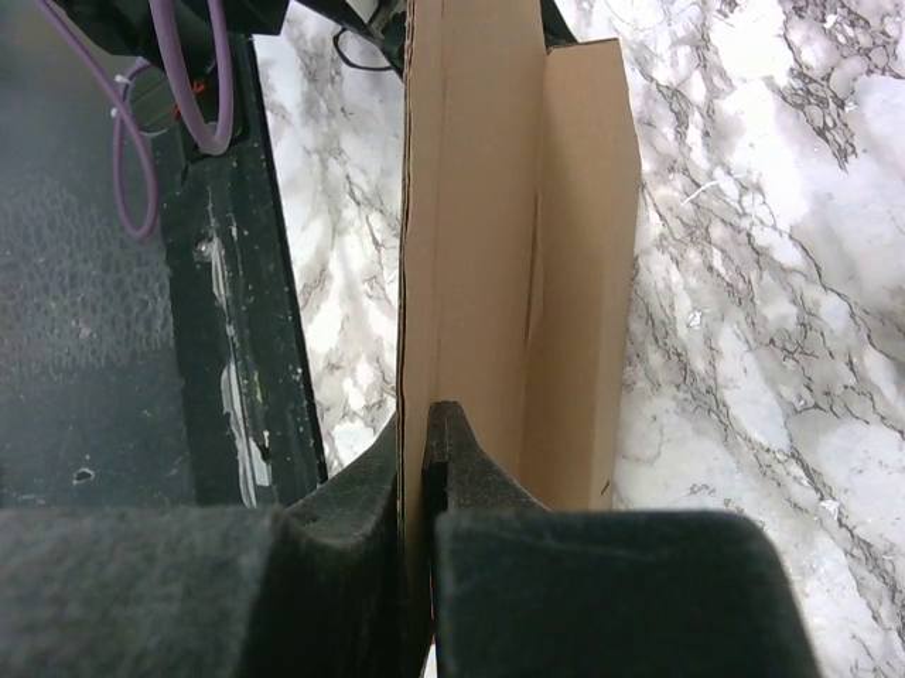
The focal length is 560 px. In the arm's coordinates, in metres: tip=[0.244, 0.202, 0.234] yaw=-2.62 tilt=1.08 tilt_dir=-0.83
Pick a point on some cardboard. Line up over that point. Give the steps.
Cardboard: at (555, 180)
Going straight down, the gripper lands at: (524, 416)
Error right in the image ≈ 0.021 m
Error up in the image ≈ 0.100 m
Image right, in the arm's axes = (cos(yaw), sin(yaw)) = (cos(-2.62), sin(-2.62)) = (-0.867, -0.498)
Image up, in the arm's axes = (-sin(yaw), cos(yaw)) = (0.498, -0.867)
Move = error right × image right + error up × image up = 0.021 × (-0.867, -0.498) + 0.100 × (0.498, -0.867) = (0.032, -0.097) m
Goal = tip + move = (0.244, 0.202) + (0.032, -0.097) = (0.276, 0.105) m
Distance to move = √(0.032² + (-0.097)²) = 0.102 m
Lined up before moving (within 0.02 m)? 0.102 ≥ 0.02, so no
